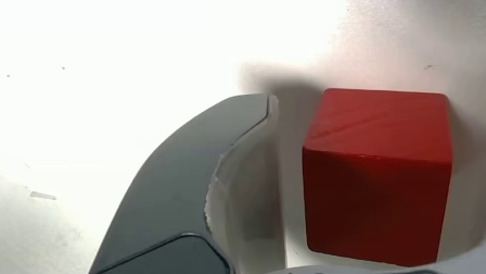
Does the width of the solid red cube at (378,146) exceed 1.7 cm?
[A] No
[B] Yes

[B]

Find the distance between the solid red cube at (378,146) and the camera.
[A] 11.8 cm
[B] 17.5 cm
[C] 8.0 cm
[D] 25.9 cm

[A]

